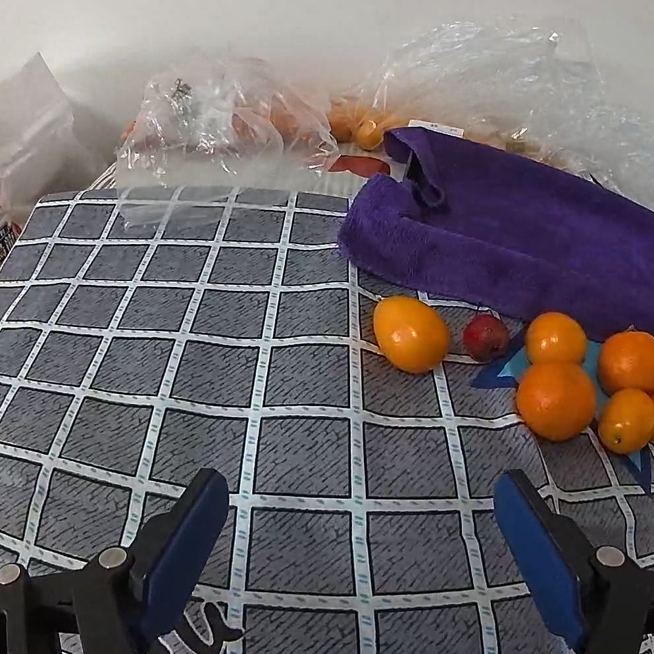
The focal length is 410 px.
### If this photo were rotated 180 degrees, would the grey checked cloth at (118, 359) end up left of centre?
no

### Does dragging the small dark red fruit at (484, 335) rightward take it away from the middle of the image?
yes

### Which half of the photo could you skip when looking for the small dark red fruit at (484, 335), left or right?
left

